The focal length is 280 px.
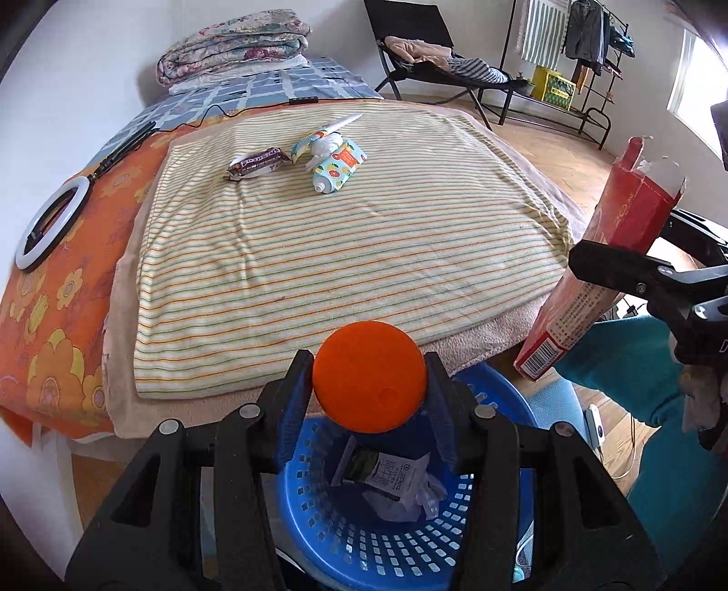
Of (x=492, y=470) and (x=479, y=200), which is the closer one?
(x=492, y=470)

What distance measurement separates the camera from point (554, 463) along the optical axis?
0.162ft

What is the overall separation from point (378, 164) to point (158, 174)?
354 millimetres

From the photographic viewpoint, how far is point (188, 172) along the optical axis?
0.323m

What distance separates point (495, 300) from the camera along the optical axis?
23.1cm

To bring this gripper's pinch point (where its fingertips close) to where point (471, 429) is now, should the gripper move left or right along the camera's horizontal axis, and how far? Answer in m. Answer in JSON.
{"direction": "right", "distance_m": 0.030}

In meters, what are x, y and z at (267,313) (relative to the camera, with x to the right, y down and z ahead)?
(-0.076, 0.021, 0.209)

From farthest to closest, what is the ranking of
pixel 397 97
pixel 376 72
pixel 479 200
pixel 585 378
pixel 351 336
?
pixel 376 72, pixel 397 97, pixel 585 378, pixel 479 200, pixel 351 336

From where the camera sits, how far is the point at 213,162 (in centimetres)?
33.2

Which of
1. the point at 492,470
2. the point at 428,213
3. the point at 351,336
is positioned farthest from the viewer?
the point at 428,213

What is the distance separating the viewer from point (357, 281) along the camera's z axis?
0.766 ft

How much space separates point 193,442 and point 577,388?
27.90 inches

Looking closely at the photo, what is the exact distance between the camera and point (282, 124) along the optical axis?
0.406 metres

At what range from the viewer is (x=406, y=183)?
32.4 cm

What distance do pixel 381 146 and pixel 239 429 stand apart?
0.403m

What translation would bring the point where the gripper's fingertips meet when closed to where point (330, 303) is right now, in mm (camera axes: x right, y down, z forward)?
(-27, -22, 89)

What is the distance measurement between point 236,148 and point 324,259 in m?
0.258

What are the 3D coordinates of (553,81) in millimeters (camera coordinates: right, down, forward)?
(1349, -1479, 1248)

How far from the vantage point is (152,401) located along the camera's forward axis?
15.2 centimetres

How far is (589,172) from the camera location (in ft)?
4.234

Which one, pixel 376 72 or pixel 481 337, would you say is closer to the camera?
pixel 481 337

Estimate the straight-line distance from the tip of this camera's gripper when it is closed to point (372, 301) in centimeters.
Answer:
9.6

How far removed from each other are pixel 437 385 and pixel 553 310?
109mm

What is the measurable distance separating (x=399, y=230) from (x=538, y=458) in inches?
9.33

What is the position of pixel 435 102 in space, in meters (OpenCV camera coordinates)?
(0.472, -1.241, 1.544)

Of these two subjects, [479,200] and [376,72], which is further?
[376,72]

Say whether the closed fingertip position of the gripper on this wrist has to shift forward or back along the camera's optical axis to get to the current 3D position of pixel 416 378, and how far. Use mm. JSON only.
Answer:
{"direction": "back", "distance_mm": 34}
